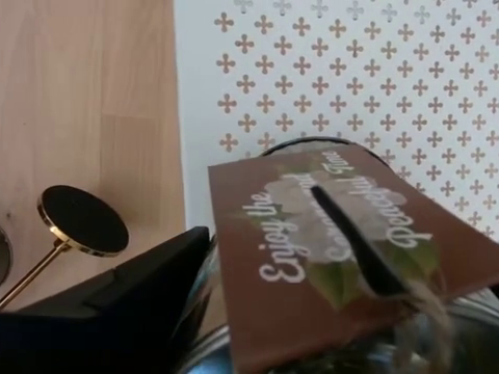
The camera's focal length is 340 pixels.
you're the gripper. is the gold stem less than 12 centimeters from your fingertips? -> no
